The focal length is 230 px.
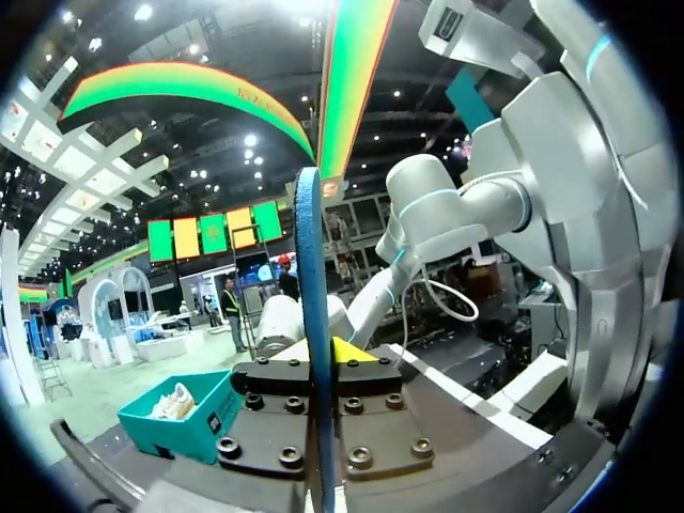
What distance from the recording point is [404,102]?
4.493 meters

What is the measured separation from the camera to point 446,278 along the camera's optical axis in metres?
2.585

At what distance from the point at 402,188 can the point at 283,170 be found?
21.203ft

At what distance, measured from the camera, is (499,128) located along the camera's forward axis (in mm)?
339

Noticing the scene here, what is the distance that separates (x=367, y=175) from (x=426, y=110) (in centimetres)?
288.2

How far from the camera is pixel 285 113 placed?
4092 mm

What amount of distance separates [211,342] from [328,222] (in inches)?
186.78

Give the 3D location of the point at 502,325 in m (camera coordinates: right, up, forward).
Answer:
(1.690, -0.698, 1.729)

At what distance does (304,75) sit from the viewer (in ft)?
11.351

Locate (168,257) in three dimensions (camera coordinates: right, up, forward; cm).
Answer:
(-504.4, -3.6, 554.3)

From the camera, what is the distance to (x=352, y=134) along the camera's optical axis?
4892 millimetres

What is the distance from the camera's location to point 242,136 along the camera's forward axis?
4.412 metres

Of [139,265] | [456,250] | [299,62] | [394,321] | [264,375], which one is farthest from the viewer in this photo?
[139,265]

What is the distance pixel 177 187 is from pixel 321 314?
22.989 ft

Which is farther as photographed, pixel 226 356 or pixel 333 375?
pixel 226 356

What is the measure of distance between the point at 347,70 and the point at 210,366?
5.881 m

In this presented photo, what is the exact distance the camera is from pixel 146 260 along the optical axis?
17.161ft

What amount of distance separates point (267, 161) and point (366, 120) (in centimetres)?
283.6

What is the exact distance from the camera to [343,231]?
236.0 cm

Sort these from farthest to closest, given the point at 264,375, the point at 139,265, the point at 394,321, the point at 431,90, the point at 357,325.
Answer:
the point at 139,265, the point at 431,90, the point at 394,321, the point at 357,325, the point at 264,375

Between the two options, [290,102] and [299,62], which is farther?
[290,102]

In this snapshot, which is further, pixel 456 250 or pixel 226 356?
pixel 226 356

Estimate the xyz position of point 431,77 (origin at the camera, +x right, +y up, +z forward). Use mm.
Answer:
(2224, 4096, 3627)
